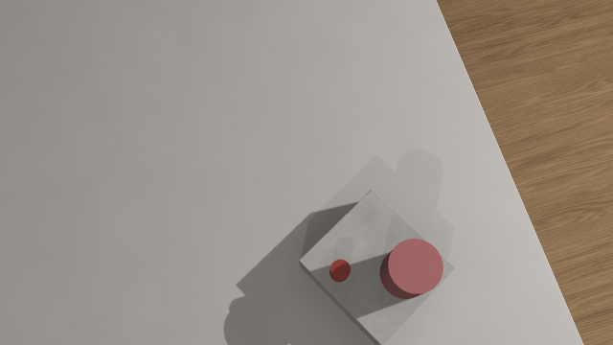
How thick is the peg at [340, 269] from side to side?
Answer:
0.02 metres
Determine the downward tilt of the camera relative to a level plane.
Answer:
73°
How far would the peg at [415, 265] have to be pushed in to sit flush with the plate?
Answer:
0.06 metres
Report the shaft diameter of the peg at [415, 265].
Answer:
0.05 metres
